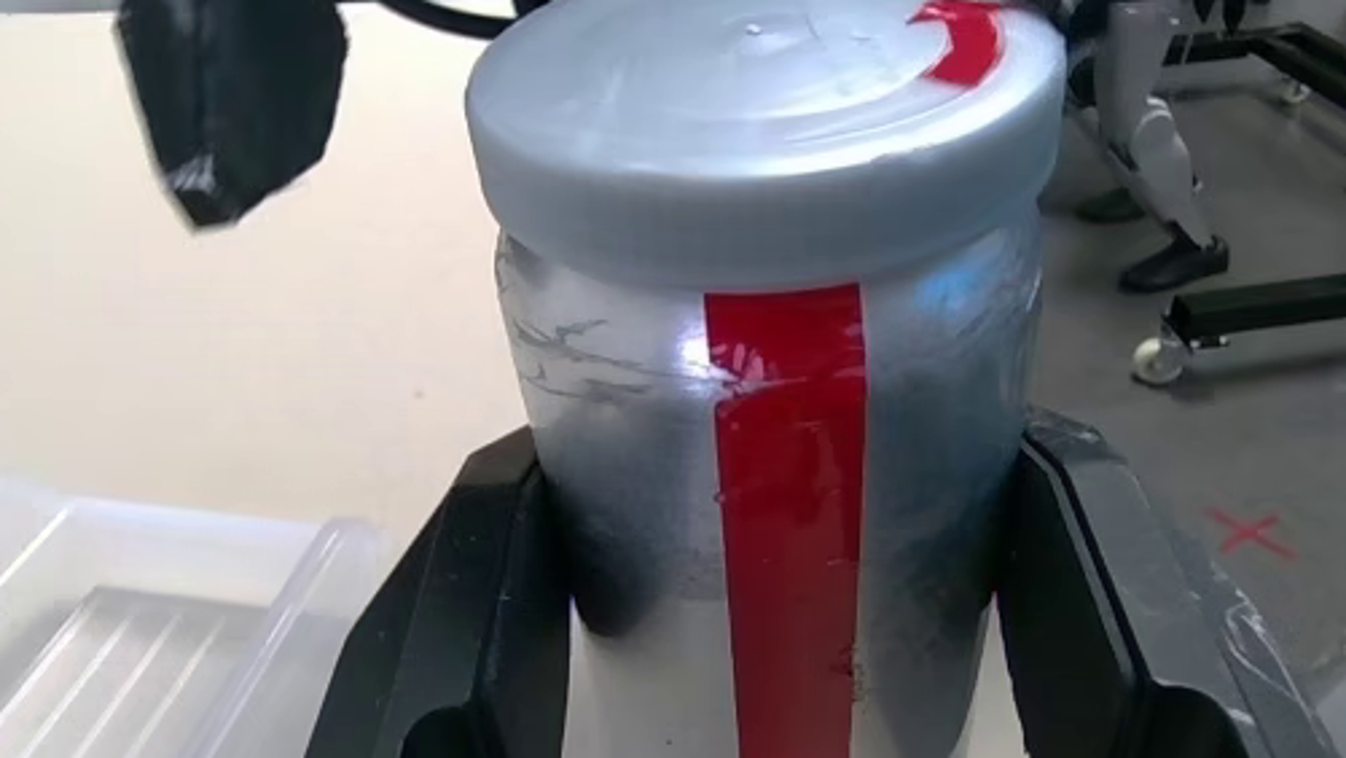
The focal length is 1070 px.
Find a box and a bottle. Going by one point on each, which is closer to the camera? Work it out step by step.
Box: at (81, 697), depth: about 26.0 cm
Bottle: at (769, 431), depth: about 8.5 cm
Comparison: 8.5 < 26.0
Answer: bottle
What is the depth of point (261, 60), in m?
0.108
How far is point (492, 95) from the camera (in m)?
0.086
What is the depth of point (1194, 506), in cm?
119.6
